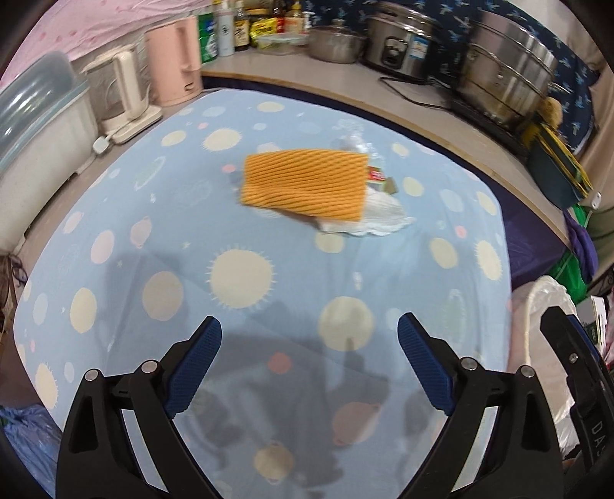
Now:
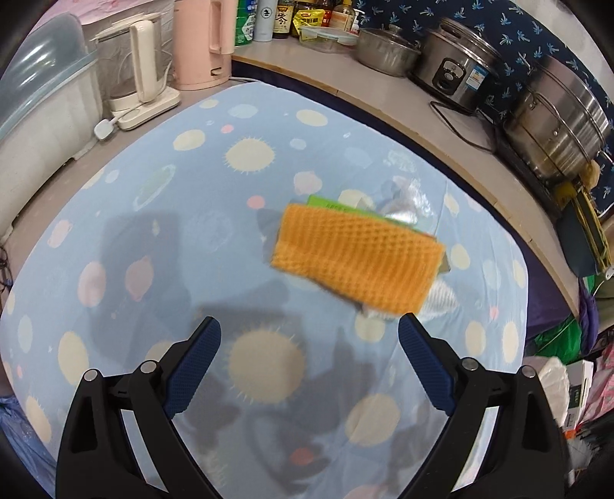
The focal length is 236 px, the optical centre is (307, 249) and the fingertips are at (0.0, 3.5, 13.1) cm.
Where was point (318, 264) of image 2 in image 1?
[274, 193]
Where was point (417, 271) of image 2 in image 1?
[350, 180]
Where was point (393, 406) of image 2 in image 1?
[364, 308]
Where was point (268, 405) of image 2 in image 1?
[243, 310]
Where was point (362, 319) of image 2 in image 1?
[320, 235]
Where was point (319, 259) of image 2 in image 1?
[274, 189]
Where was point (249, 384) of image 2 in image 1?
[228, 295]
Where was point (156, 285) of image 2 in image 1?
[154, 232]
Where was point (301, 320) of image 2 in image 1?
[268, 240]
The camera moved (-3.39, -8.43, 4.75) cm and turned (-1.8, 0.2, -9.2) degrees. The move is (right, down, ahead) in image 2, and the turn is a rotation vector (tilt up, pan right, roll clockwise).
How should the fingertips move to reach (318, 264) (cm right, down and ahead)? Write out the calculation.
Match in image 1: (274, 193)
Lens distortion: small
Corrected for the turn = (274, 193) rotated by (1.8, -0.2, 9.2) degrees = (283, 180)
Parallax in y = 180 − 264 = -84 px
Pixels from centre = 180 − 249 = -69 px
Depth = (focal length × move down − pixels from centre × move ahead) ÷ parallax = (236 × (-8.43) − (-69) × 4.75) ÷ (-84) = (-1989.48 − (-327.75)) ÷ (-84) = -1661.73 ÷ (-84) = 19.8 cm
Right of the camera = (x − centre x) × depth ÷ focal length = (318 − 307) × 19.8 ÷ 236 = 0.9 cm
Down from the camera = (y − centre y) × depth ÷ focal length = (264 − 249) × 19.8 ÷ 236 = 1.3 cm
From the fingertips = (right, down, depth) − fingertips = (0.9, 1.3, 19.8) − (0.0, 3.5, 13.1) = (0.9, -2.2, 6.7) cm
Between the fingers? no
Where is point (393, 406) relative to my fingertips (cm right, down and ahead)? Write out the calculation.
Match in image 1: (364, 308)
Lens distortion: too large to triangulate
Depth by eye ≈ 17.0 cm
Right of the camera ≈ 7.8 cm
Down from the camera ≈ 14.4 cm
From the fingertips = (right, down, depth) − fingertips = (7.8, 14.4, 17.0) − (0.0, 3.5, 13.1) = (7.8, 10.9, 3.9) cm
Between the fingers? no
